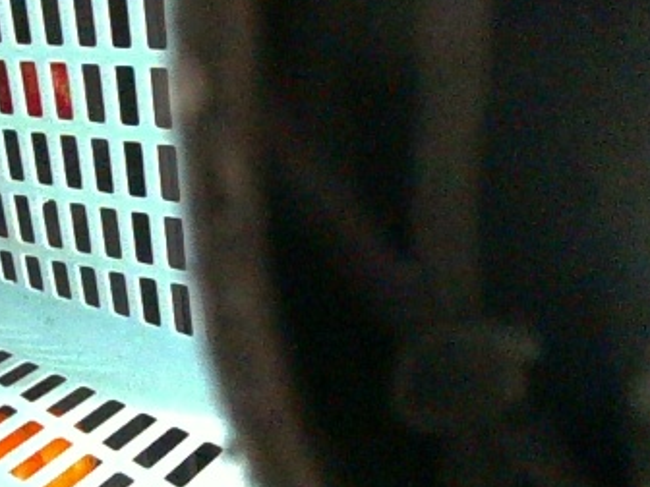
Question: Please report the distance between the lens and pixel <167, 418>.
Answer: 26.6 centimeters

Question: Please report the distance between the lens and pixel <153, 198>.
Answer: 28.3 centimeters

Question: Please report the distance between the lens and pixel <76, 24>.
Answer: 27.4 centimeters

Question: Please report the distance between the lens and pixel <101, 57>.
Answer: 27.4 centimeters

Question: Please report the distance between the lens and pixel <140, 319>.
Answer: 30.1 centimeters

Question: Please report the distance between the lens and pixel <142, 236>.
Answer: 29.0 centimeters

